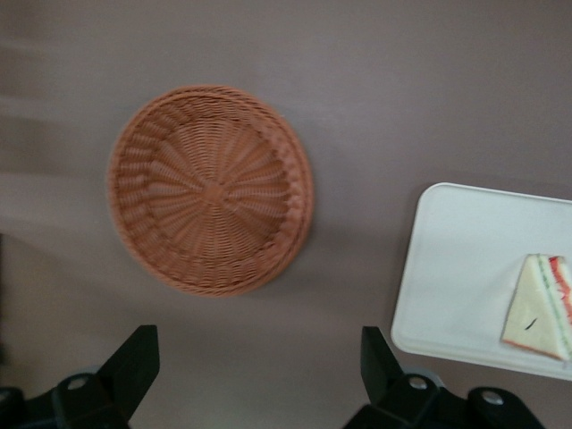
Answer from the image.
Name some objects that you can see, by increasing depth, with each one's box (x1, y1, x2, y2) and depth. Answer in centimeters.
white tray: [391, 183, 572, 380], 50.6 cm
brown wicker basket: [108, 86, 314, 297], 51.8 cm

